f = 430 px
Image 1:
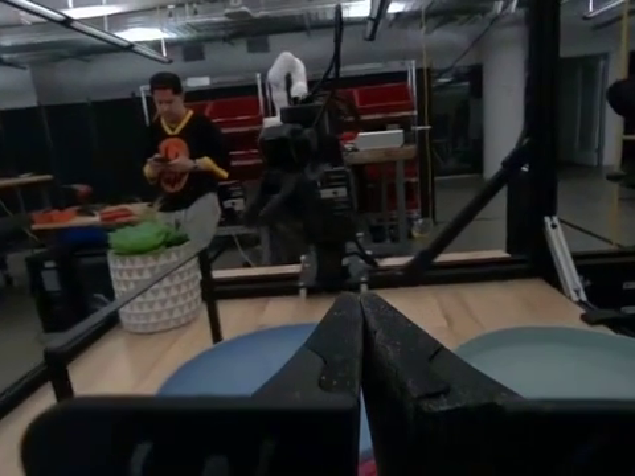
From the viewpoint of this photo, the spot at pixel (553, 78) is 67 centimeters away.
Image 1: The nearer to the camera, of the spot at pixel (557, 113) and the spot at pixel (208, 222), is the spot at pixel (557, 113).
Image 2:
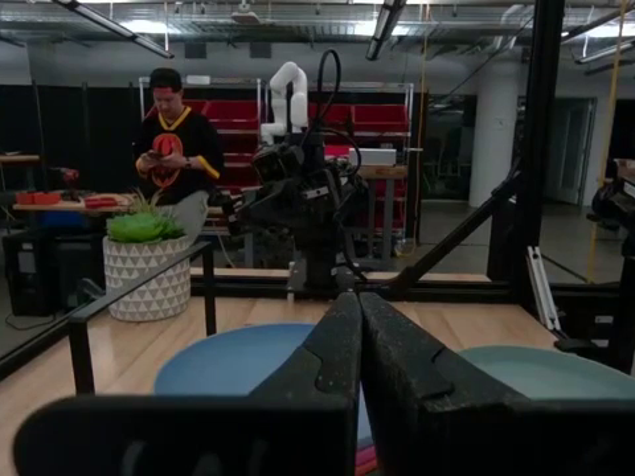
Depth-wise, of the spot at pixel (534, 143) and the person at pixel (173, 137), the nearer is the spot at pixel (534, 143).
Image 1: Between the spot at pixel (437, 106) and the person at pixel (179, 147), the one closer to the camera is the person at pixel (179, 147).
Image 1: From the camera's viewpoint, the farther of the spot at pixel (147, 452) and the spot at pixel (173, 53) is the spot at pixel (173, 53).
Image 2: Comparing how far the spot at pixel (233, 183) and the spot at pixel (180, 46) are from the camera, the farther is the spot at pixel (180, 46).
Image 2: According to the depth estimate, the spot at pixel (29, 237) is 286 centimeters from the camera.
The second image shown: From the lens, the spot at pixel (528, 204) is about 74 centimeters away.
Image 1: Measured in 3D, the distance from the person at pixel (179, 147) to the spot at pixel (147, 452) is 289 centimeters.
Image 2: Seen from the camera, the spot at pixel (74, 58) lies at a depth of 459 centimeters.
